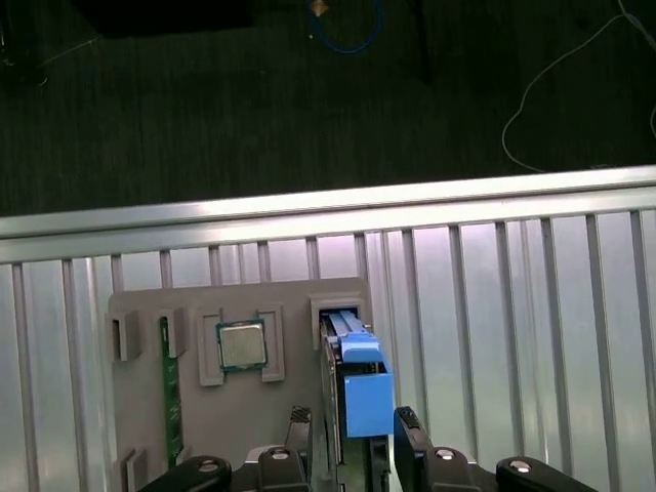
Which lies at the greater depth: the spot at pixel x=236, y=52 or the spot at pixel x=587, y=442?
That would be the spot at pixel x=236, y=52.
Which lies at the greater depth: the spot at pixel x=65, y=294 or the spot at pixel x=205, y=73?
That would be the spot at pixel x=205, y=73.
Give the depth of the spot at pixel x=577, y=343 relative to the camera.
It's roughly 33.5 cm from the lens.
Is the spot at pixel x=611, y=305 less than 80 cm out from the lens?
yes
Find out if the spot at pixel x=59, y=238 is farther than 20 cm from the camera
yes
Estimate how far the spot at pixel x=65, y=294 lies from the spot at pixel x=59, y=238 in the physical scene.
4.5 cm or so.
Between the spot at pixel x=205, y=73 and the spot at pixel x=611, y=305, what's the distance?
Estimated: 114.2 cm.
